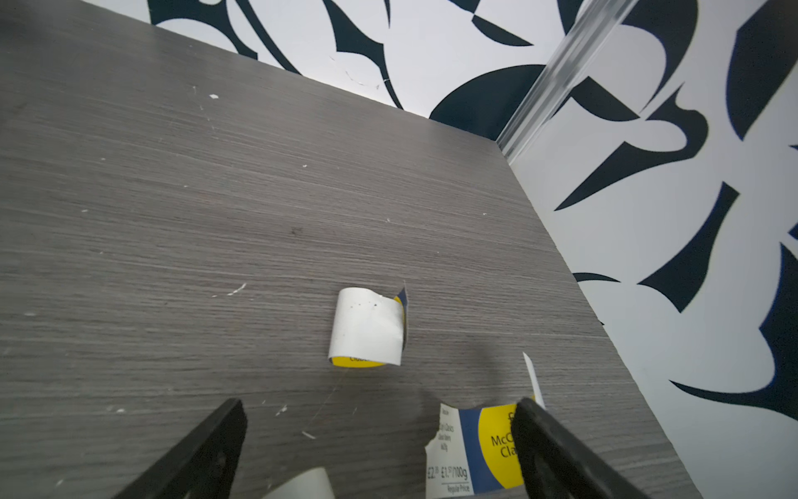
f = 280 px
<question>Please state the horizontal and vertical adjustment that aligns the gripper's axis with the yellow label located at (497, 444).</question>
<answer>right by 6.4 cm and down by 7.6 cm</answer>
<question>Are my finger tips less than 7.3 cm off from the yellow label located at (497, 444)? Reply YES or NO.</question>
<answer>NO</answer>
